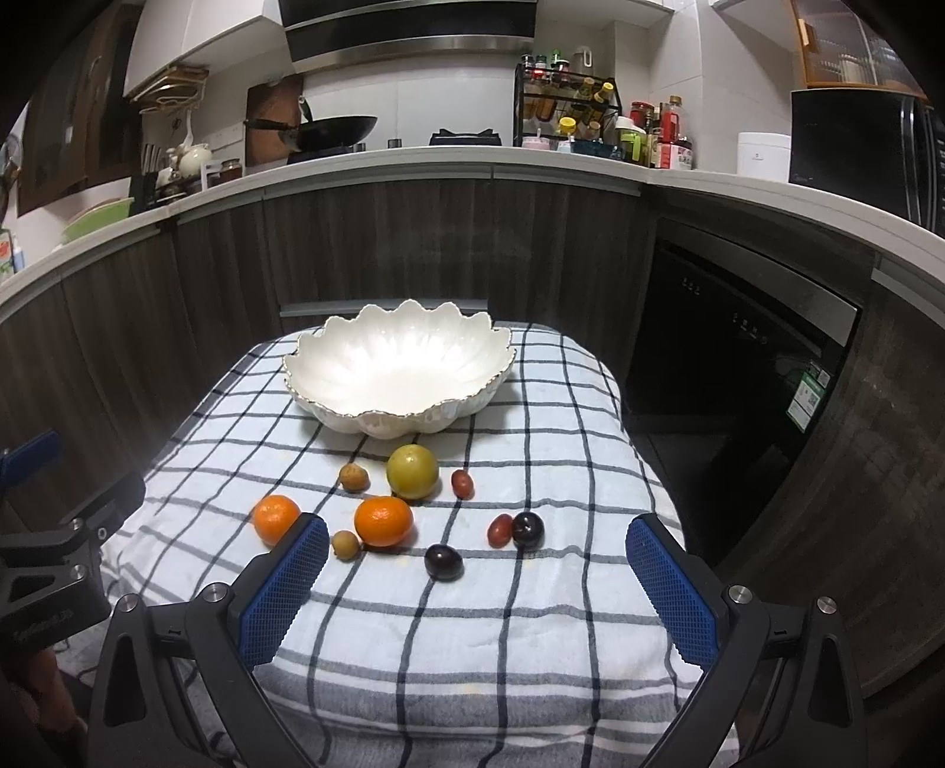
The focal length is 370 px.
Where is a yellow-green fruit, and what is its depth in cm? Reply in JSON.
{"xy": [411, 465], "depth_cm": 30.3}
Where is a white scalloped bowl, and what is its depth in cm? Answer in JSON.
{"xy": [382, 374], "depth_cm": 49.1}
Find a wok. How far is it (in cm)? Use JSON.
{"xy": [332, 132], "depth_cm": 77.6}
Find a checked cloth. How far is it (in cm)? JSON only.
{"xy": [546, 660], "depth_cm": 19.4}
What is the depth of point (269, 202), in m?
0.715
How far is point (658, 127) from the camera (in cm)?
69.0
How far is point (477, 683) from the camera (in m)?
0.182
